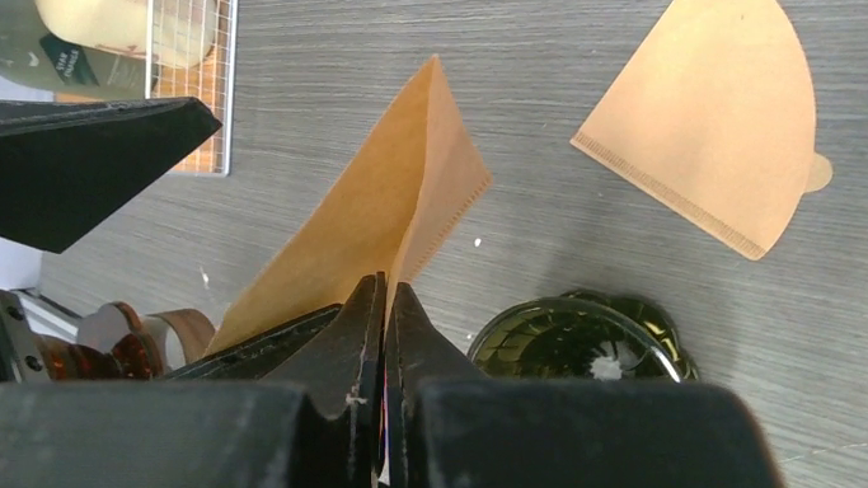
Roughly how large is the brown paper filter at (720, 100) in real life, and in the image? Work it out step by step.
True span: about 11.2 cm
Endpoints: (642, 44), (828, 179)
Apparent span = sqrt((828 - 642)^2 + (179 - 44)^2) = 230 px
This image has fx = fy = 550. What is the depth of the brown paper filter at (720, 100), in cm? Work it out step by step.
Depth = focal length * true span / apparent span = 550 * 11.2 / 230 = 26.8 cm
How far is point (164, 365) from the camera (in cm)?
34.0
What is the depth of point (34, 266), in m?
0.751
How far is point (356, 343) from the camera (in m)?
0.096
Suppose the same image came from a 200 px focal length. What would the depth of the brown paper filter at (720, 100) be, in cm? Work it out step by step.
Depth = focal length * true span / apparent span = 200 * 11.2 / 230 = 9.7 cm
